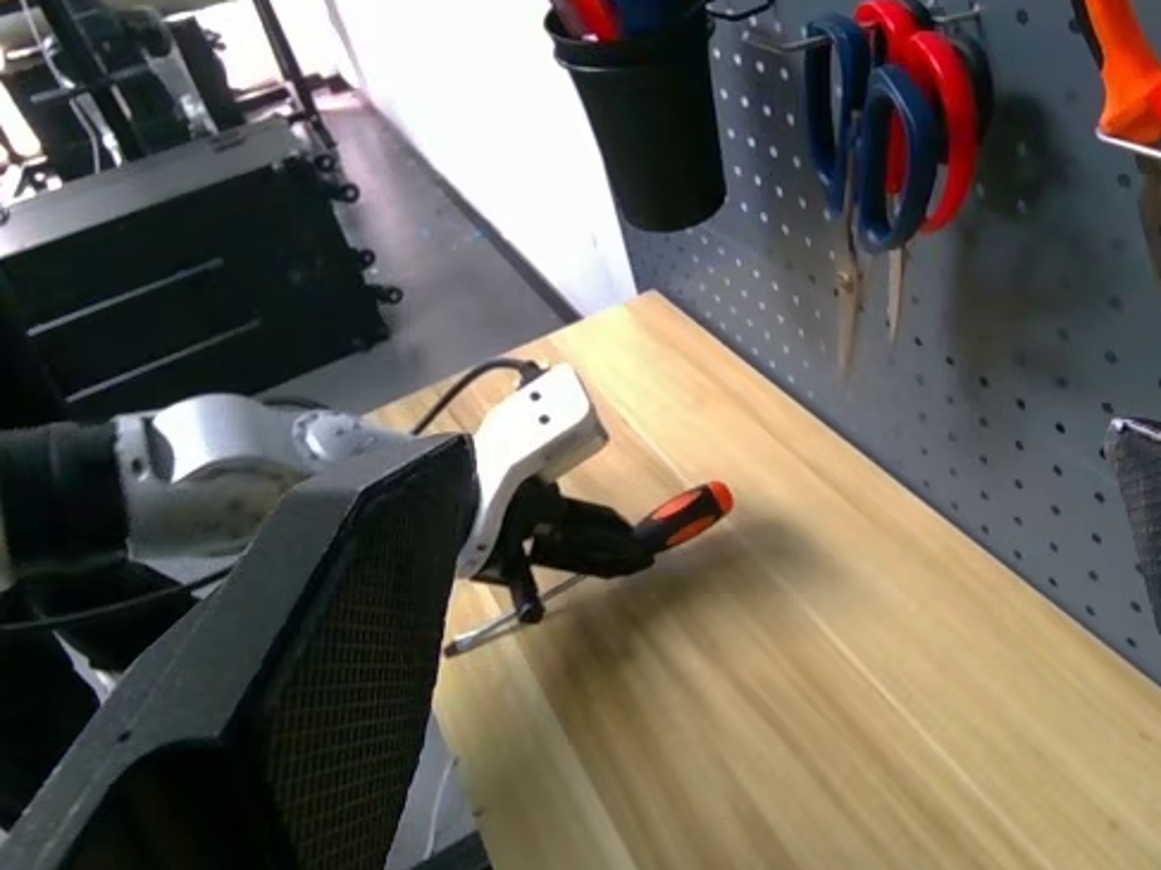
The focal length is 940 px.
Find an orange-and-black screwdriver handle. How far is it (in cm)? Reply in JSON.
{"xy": [685, 516], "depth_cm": 52.3}
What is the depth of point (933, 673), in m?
0.453
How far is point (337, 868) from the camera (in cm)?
6.8
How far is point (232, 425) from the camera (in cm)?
38.8
